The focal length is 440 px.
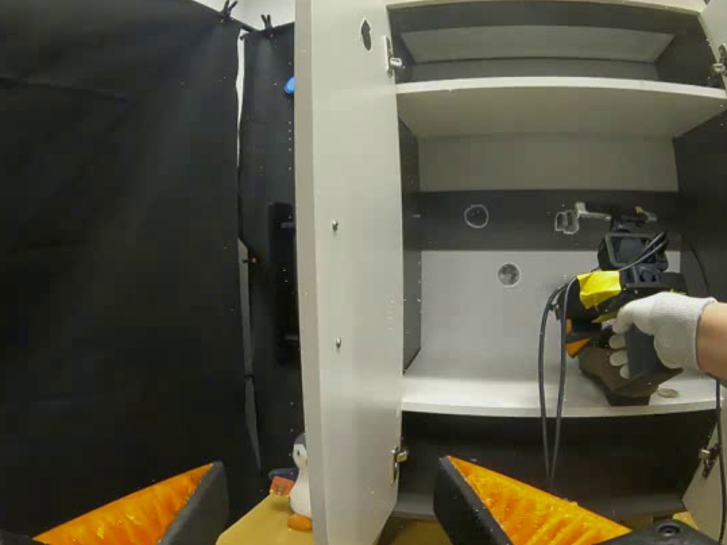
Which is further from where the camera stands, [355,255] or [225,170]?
[225,170]

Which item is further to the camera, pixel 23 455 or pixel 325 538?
pixel 23 455

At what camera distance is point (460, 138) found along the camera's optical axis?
746mm

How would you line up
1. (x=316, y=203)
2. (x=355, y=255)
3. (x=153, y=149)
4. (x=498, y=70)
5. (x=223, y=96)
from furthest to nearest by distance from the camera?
(x=223, y=96) > (x=153, y=149) > (x=498, y=70) > (x=355, y=255) > (x=316, y=203)

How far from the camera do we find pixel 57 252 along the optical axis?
2.215 ft

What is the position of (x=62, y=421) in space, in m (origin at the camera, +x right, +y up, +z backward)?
(-0.591, -0.337, -0.657)

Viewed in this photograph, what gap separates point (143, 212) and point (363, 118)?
69.4 centimetres

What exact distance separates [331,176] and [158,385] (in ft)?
2.729

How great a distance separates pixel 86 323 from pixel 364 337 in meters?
0.662

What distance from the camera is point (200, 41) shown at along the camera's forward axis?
38.50 inches

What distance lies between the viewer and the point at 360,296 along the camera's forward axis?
363mm

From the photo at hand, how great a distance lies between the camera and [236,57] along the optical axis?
1.116 m

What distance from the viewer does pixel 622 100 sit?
47.3cm

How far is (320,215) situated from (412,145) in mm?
478

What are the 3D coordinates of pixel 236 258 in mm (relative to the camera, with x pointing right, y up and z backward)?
(-348, 45, -1150)

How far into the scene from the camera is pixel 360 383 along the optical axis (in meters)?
0.362

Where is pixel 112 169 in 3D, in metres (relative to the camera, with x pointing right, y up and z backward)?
(-0.529, 0.254, -0.784)

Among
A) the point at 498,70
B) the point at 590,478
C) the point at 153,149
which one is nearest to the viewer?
the point at 590,478

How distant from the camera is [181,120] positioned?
0.951 meters

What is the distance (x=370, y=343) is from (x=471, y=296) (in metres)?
0.425

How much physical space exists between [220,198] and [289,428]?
786 mm

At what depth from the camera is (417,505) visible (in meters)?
0.502

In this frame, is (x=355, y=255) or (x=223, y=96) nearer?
(x=355, y=255)
